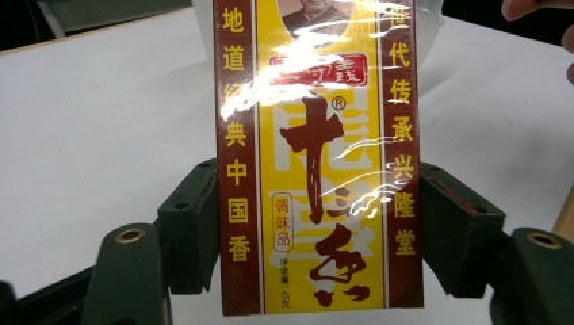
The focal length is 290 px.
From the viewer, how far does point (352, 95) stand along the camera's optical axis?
8.9 centimetres

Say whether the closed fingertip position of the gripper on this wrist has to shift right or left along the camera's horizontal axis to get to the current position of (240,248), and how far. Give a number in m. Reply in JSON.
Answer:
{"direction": "left", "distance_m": 0.024}

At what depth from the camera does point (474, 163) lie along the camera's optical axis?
12.19 inches

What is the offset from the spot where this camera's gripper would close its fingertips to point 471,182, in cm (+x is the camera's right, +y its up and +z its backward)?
(17.5, -1.2, -17.9)

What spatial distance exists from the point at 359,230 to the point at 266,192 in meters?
0.03

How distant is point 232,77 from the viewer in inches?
3.52

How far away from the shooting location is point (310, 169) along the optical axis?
0.09 meters

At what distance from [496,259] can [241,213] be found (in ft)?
0.21

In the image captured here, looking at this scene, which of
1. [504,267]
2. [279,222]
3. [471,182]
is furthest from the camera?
[471,182]

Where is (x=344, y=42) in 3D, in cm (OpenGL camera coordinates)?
(1.8, 3.7, -9.0)

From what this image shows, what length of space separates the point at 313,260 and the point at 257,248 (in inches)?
0.67

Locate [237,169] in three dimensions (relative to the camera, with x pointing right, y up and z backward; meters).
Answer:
(-0.015, -0.002, -0.088)

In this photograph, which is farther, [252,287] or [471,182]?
[471,182]

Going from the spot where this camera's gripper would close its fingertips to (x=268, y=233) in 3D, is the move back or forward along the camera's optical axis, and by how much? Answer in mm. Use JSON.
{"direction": "back", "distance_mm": 25}

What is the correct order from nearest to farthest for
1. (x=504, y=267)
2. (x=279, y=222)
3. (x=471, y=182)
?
1. (x=504, y=267)
2. (x=279, y=222)
3. (x=471, y=182)

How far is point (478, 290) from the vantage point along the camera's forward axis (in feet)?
0.24

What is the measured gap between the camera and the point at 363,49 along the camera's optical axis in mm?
90

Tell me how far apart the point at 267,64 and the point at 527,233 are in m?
0.08

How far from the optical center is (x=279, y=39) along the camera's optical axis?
0.09 m

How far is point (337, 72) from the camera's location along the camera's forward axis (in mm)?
90

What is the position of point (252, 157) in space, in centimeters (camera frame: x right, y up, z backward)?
(-1.0, 0.2, -8.9)

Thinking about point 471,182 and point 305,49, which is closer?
point 305,49

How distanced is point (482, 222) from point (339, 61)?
2.28 inches

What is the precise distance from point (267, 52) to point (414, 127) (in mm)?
50

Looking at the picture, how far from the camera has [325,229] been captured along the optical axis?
0.291ft

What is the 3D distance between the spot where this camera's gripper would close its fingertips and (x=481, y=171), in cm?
26.9
